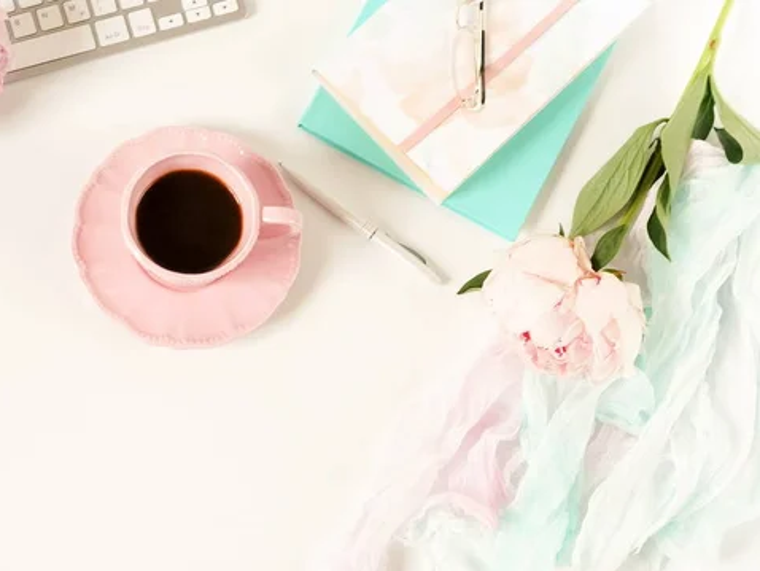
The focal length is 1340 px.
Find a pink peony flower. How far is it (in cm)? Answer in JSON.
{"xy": [566, 309], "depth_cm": 84.1}
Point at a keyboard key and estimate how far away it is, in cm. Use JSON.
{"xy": [53, 46], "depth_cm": 95.1}
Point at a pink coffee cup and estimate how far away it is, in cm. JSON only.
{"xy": [244, 198], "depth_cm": 91.5}
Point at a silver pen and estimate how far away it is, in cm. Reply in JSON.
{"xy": [364, 226], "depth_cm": 95.6}
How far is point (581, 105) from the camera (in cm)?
95.7
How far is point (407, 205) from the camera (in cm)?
97.3
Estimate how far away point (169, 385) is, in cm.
95.6
